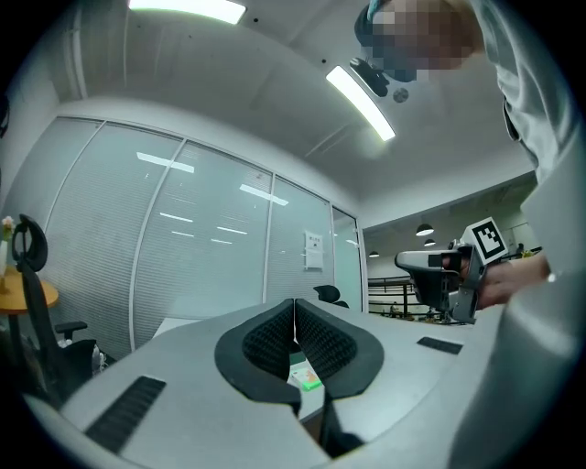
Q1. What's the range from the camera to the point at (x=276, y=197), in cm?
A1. 171.8 cm

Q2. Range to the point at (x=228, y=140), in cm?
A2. 145.5 cm

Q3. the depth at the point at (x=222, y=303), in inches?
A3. 41.6 in

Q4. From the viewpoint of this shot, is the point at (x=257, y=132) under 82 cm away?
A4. no

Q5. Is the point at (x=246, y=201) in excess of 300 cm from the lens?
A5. no

